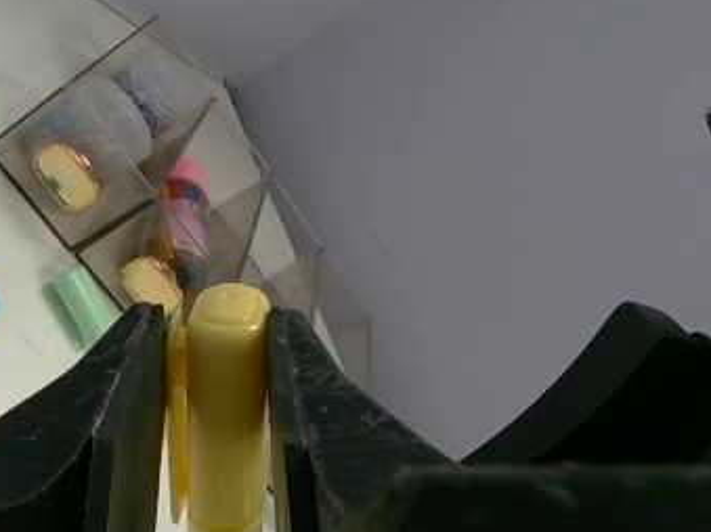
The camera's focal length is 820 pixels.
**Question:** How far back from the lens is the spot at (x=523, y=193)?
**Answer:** 81.0 centimeters

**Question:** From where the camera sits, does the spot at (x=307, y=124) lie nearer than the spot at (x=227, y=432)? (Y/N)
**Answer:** N

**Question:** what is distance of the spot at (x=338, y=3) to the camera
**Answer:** 88.8 centimeters

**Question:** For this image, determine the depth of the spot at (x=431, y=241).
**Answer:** 83.5 centimeters

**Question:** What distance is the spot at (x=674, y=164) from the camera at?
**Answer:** 76.4 centimeters

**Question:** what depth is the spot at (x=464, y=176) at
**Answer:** 83.3 centimeters

